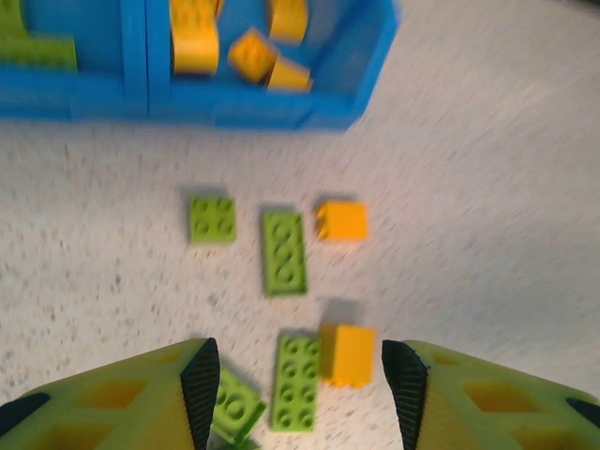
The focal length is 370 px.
Input: You're trying to reach the orange brick located at (350, 354). Move left or right?
Output: right
Input: State the up/down offset of the green brick located at (300, 383) from the gripper's pointing line in the gripper's own frame. (in cm)
Output: down 14.8 centimeters
Input: How far does the arm still need to advance before the fingertips are even with the orange brick located at (350, 354)? (in cm)
Output: 12.0 centimeters
Input: Measure the sideways offset of the green brick located at (300, 383) from the jaws. (in cm)
Output: left 0.3 centimeters
Input: What is the forward (approach-axis) distance from the jaw tips to the green brick located at (300, 383)? (in cm)
Output: 11.3 centimeters
